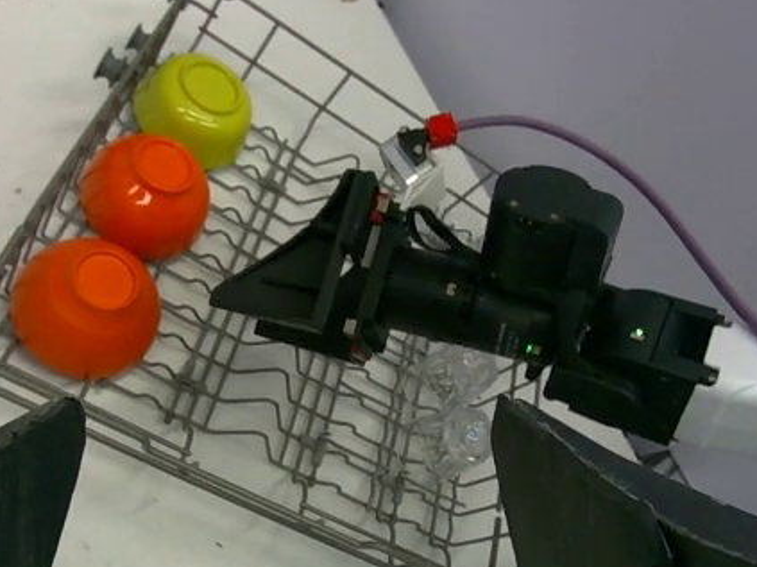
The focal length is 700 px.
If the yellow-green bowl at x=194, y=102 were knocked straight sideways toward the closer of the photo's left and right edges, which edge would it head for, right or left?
left
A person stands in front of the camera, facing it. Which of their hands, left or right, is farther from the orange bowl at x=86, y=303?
left
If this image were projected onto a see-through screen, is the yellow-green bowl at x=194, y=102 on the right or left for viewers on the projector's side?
left
